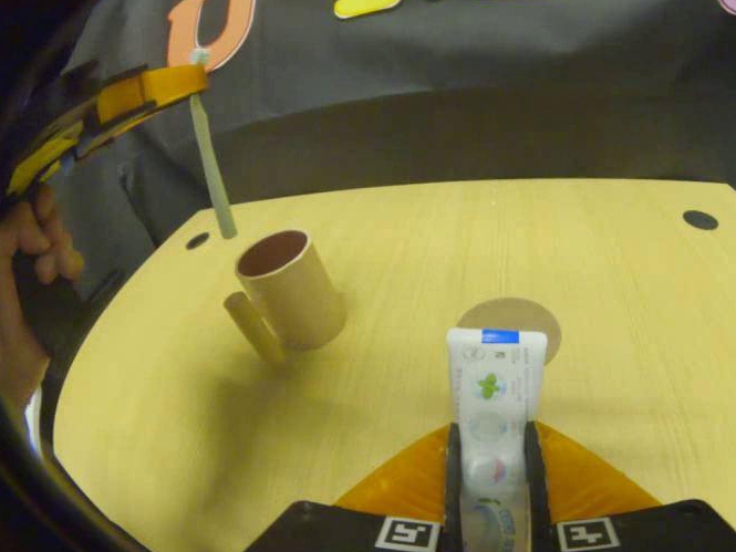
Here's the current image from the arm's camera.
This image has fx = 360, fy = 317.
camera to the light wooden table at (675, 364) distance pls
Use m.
0.187 meters from the camera.
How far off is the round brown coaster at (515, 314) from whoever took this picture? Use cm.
28.6 centimeters, roughly.
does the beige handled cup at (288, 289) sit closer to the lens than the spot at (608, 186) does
yes
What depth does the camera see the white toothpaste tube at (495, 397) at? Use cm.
12.9 centimeters, roughly.
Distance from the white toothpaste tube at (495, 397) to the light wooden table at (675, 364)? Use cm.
It comes to 19.1 centimeters.
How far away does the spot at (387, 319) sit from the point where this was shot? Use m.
About 0.330 meters.
